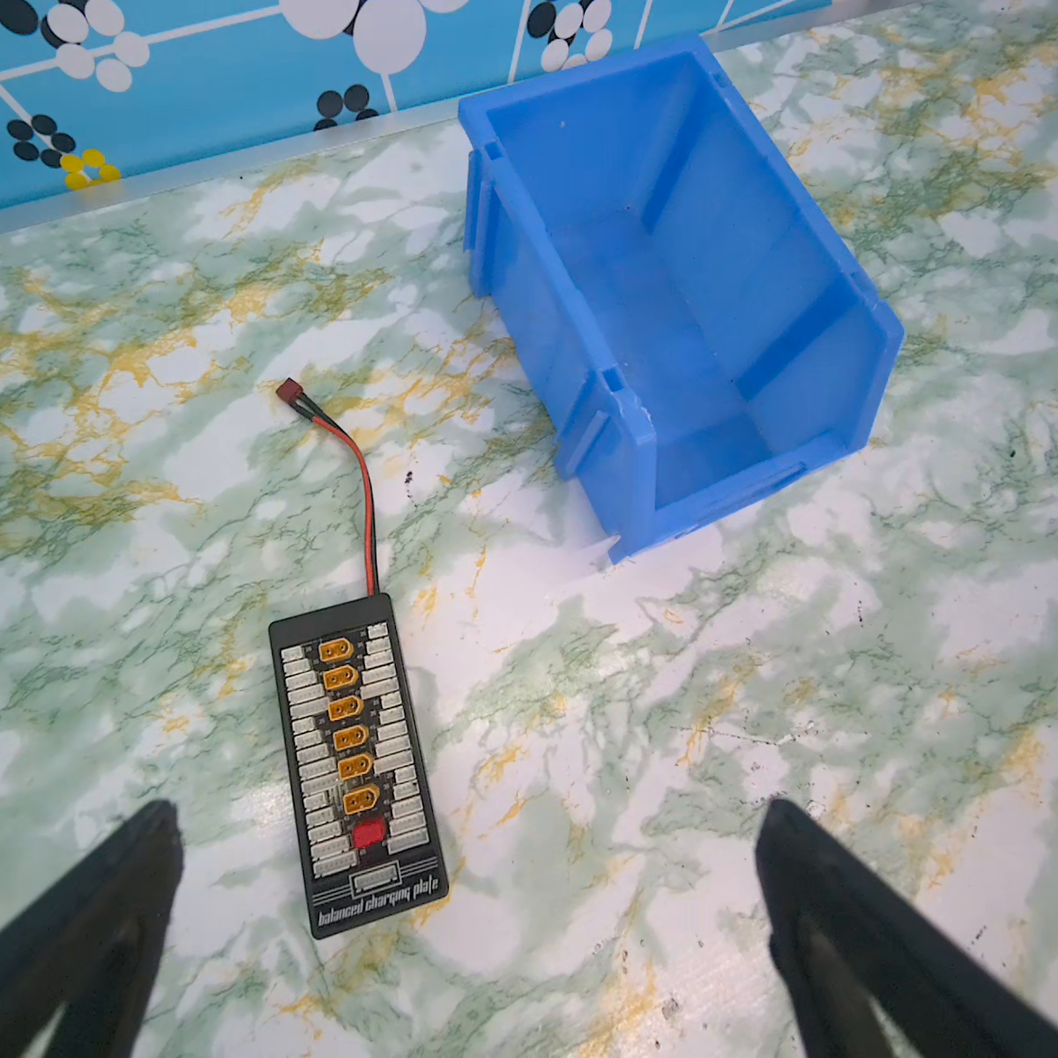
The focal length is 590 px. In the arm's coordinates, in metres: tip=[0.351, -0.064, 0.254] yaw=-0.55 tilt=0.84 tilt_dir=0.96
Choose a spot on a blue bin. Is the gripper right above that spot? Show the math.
Blue bin: pixel (702, 324)
Spot straight below the gripper: (422, 771)
Gap right in the image ≈ 0.189 m
Gap up in the image ≈ 0.266 m
Image right, in the arm's axes = (cos(yaw), sin(yaw)) = (cos(-0.55), sin(-0.55)) = (0.853, -0.523)
Image up, in the arm's axes = (-sin(yaw), cos(yaw)) = (0.523, 0.853)
Move = gap right × image right + gap up × image up = 0.189 × (0.853, -0.523) + 0.266 × (0.523, 0.853) = (0.300, 0.128) m
Goal = tip + move = (0.351, -0.064) + (0.300, 0.128) = (0.651, 0.064) m
Length of the move = √(0.300² + 0.128²) = 0.326 m
Lined up (within 0.02 m)? 0.326 ≥ 0.02, so no
